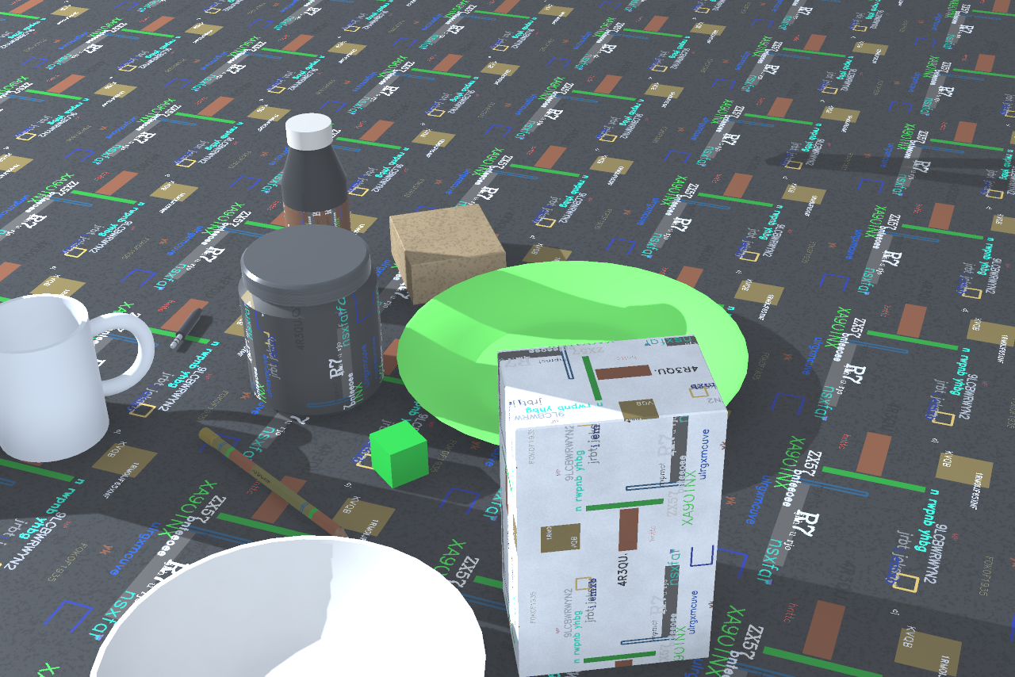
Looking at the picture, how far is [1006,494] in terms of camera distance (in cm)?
86.3

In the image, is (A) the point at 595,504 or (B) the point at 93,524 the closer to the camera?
(A) the point at 595,504

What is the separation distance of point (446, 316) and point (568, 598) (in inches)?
12.55

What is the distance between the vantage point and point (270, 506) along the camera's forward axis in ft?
2.84

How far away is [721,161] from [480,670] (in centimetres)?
63.5

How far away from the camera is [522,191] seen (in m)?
1.19

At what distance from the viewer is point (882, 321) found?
1020 mm

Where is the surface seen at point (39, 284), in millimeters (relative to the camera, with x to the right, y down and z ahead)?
(-337, -39, 1080)

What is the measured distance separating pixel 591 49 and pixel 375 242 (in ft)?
1.35

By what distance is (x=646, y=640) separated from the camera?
744 mm

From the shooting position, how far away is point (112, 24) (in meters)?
1.51

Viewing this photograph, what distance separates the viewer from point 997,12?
149.8 centimetres

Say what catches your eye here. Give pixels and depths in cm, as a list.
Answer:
- pencil (272,483): 87.0 cm
- box (443,249): 104.7 cm

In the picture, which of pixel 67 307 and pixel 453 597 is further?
pixel 67 307

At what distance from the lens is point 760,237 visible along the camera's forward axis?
112.1 centimetres

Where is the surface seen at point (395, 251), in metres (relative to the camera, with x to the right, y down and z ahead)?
(-0.082, -0.063, 1.089)

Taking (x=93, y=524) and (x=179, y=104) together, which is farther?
(x=179, y=104)

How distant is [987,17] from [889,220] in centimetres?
45.5
